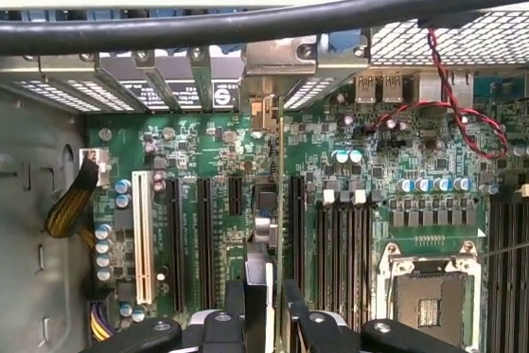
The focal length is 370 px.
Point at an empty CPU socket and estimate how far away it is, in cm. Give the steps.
Location: (429, 303)
Edges: (394, 304), (463, 309)
Size in pixels = sqrt((463 - 394)^2 + (309 - 304)^2) = 69 px
True size: about 5.1 cm
Depth = focal length * true size / size in pixels = 370 * 5.1 / 69 = 27.3 cm
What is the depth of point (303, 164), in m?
0.25
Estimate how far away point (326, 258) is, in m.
0.25
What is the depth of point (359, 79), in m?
0.23
